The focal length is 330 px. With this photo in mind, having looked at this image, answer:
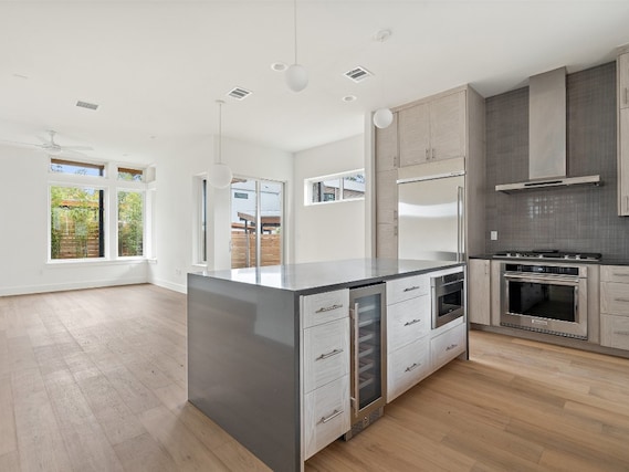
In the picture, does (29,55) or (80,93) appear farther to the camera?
(80,93)

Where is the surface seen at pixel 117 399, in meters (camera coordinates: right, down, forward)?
(-1.38, 1.14, 2.24)

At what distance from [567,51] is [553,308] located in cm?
258

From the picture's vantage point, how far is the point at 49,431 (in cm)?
185

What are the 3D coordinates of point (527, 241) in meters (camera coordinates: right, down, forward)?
(2.57, 0.07, 4.12)

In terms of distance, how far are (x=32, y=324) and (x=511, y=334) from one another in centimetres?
595

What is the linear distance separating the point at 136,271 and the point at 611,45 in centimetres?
881

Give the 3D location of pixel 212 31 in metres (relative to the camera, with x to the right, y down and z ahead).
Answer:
(-0.90, -1.79, 2.85)

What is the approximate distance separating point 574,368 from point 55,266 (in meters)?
8.53

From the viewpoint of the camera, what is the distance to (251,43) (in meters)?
3.04

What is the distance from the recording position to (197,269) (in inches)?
249

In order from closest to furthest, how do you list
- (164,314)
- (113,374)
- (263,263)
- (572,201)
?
(113,374) → (572,201) → (164,314) → (263,263)

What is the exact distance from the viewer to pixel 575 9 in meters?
2.74

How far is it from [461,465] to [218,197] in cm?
535

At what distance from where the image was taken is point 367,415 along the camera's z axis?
1934mm

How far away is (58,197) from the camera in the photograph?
685cm

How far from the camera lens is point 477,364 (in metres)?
3.01

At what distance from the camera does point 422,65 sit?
11.6 feet

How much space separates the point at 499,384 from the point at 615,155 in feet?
9.19

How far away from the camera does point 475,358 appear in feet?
10.3

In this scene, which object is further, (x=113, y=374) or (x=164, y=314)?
(x=164, y=314)

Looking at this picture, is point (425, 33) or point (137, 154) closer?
point (425, 33)

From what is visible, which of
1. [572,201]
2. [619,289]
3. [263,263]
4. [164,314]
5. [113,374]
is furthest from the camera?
[263,263]
